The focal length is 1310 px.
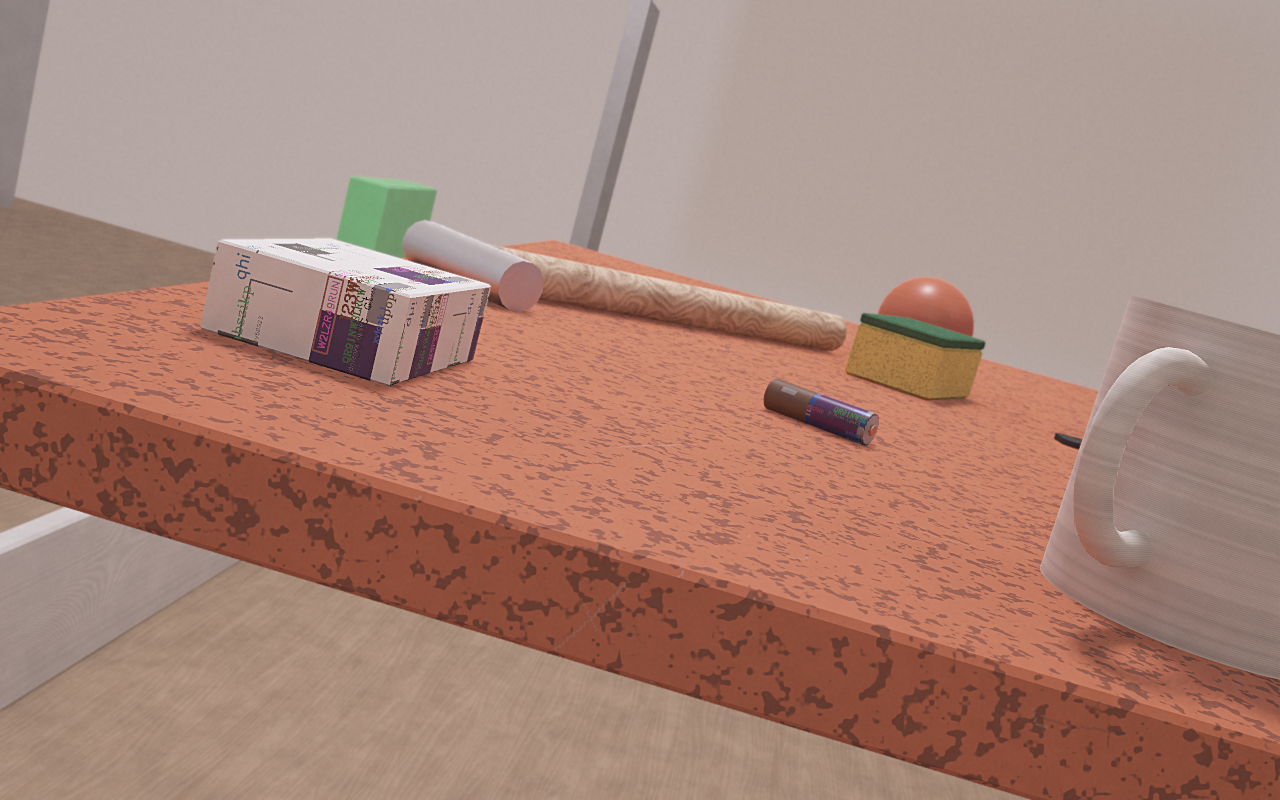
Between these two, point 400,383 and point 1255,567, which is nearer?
point 1255,567

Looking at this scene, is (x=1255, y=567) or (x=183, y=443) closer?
(x=183, y=443)

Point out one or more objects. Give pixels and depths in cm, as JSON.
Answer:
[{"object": "mug", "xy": [1180, 489], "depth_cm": 35.6}, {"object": "battery", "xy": [821, 411], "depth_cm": 55.4}]

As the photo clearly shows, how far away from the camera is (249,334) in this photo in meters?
0.422

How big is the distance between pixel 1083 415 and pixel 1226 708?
0.647 metres

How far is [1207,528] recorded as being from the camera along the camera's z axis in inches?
13.85

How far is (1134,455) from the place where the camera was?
1.207 ft

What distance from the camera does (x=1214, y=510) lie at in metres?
0.351

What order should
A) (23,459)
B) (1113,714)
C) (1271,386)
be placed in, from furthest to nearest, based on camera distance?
1. (1271,386)
2. (23,459)
3. (1113,714)

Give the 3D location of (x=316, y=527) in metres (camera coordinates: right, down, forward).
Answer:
(-0.078, 0.031, 0.315)

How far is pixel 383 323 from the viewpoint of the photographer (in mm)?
413

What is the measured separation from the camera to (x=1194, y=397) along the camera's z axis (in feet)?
1.165

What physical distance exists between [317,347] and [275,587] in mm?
1744

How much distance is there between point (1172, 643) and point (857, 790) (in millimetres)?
1633

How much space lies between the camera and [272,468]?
31.4cm

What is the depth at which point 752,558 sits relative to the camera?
1.088 feet

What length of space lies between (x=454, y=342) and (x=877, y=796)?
5.260 ft

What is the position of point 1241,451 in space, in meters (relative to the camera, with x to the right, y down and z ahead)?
(0.160, 0.014, 0.347)
